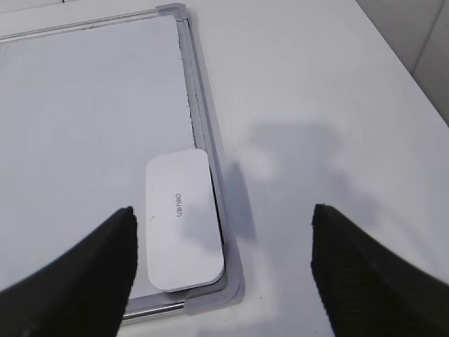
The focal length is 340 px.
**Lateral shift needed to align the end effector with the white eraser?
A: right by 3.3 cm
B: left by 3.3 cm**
B

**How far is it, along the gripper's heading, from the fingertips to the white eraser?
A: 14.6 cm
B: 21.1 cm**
A

